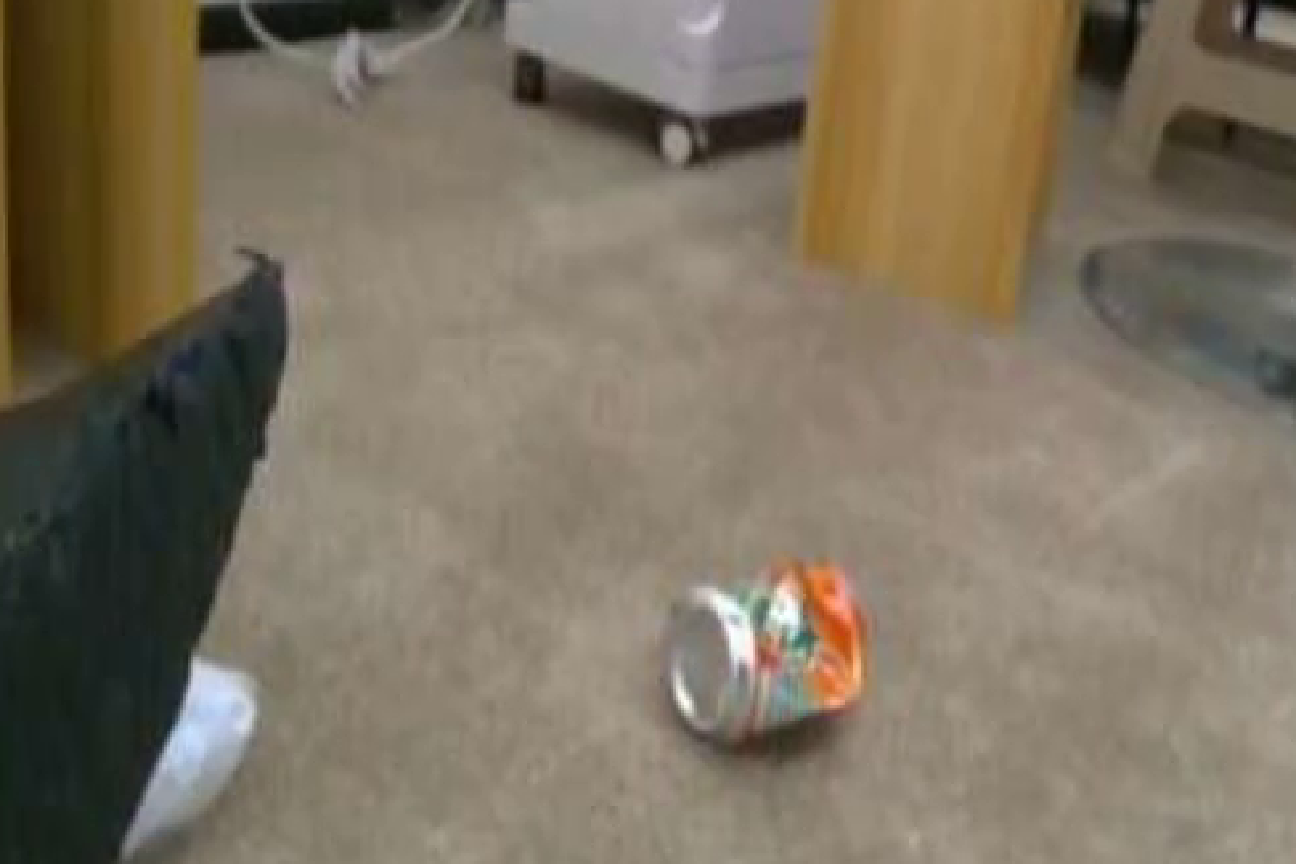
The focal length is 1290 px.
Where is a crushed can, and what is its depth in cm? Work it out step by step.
Position in the image: (767, 653)
Edge pixels: (668, 679), (865, 627)
Span in pixels = sqrt((865 - 668)**2 + (679 - 627)**2) = 204 px
Real span ~ 10.3 cm
Distance from the camera = focal length * real span / span in pixels = 1290 * 10.3 / 204 = 65.1 cm
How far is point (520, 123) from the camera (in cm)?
153.2
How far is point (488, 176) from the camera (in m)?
1.336
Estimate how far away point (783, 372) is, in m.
1.028
